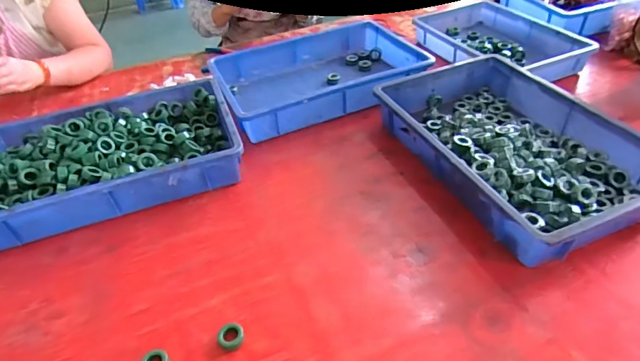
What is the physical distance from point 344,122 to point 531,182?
379mm

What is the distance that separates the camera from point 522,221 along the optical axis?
1.667 feet

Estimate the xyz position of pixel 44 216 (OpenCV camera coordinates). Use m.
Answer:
(-0.419, 0.054, 0.625)

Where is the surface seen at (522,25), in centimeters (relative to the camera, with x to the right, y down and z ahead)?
(51.0, -39.1, 103.7)

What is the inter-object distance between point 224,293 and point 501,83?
67.8cm

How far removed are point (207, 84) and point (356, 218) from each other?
0.443 meters

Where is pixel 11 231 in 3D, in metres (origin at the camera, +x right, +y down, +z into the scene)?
(-0.464, 0.076, 0.619)

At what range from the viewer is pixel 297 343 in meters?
0.487

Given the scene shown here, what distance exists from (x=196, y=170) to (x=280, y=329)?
1.002 ft

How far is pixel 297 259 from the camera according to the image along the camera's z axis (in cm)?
58.4

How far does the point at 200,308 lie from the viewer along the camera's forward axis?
0.533 metres

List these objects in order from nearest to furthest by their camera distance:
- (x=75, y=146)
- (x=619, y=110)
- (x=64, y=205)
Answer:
(x=64, y=205) → (x=75, y=146) → (x=619, y=110)

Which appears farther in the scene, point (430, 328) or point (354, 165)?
point (354, 165)

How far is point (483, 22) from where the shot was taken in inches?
45.04

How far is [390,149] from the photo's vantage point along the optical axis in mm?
763

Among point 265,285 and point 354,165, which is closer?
point 265,285

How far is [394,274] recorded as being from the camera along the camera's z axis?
0.556 metres

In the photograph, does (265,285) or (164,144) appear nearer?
(265,285)

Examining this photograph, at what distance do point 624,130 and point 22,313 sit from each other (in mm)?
915

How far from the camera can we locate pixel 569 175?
24.67 inches

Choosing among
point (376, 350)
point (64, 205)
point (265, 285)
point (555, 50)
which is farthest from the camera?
point (555, 50)

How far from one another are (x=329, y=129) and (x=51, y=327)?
56.5cm

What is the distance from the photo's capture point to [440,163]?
2.139ft
